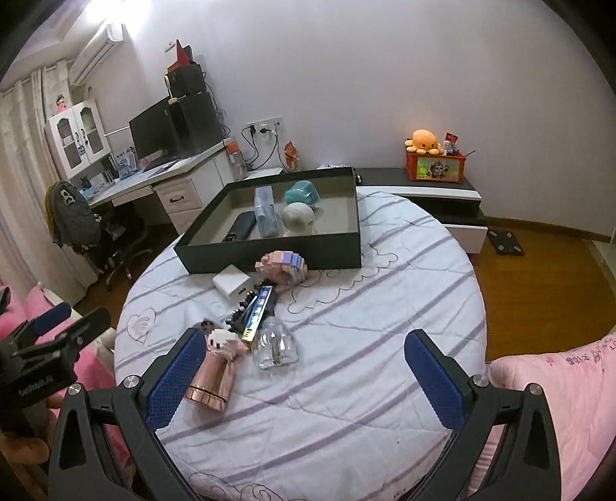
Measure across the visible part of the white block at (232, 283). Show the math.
True span ≈ 4.1 cm
Edges: (221, 294), (244, 273)
Span in pixels = √((244 − 221)² + (294 − 273)²) = 31 px
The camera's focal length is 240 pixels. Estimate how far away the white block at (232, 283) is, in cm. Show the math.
Depth = focal length × true span ÷ span in pixels = 240 × 4.1 ÷ 31 = 31.7 cm
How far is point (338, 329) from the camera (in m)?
0.243
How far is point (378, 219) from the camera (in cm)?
37.6
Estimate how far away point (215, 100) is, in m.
1.226
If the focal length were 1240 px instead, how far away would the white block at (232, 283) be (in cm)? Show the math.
Depth = focal length × true span ÷ span in pixels = 1240 × 4.1 ÷ 31 = 164.0 cm
